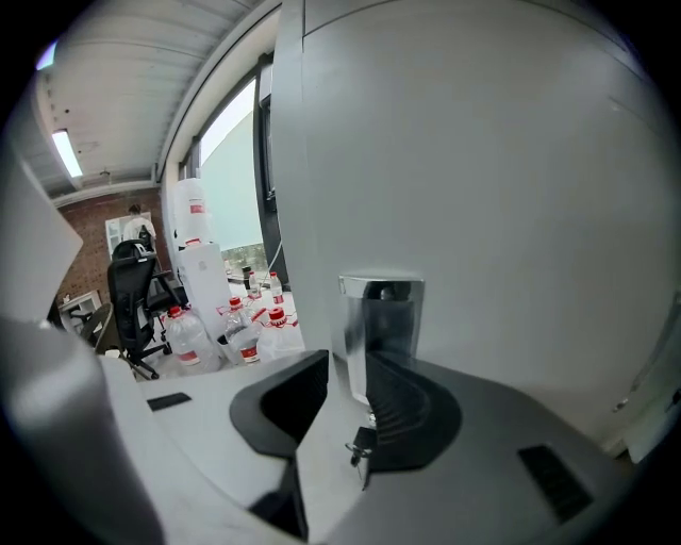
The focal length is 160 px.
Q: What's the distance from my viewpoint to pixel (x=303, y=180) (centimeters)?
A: about 10 centimeters
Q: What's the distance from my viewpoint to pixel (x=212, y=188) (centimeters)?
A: about 148 centimeters
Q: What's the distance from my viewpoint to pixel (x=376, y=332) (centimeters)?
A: about 10 centimeters
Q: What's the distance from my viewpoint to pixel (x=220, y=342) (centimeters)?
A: about 92 centimeters
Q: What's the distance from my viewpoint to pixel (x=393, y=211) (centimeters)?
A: about 7 centimeters
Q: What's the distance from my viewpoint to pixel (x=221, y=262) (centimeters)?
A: about 100 centimeters
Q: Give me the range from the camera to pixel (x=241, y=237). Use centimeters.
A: about 140 centimeters
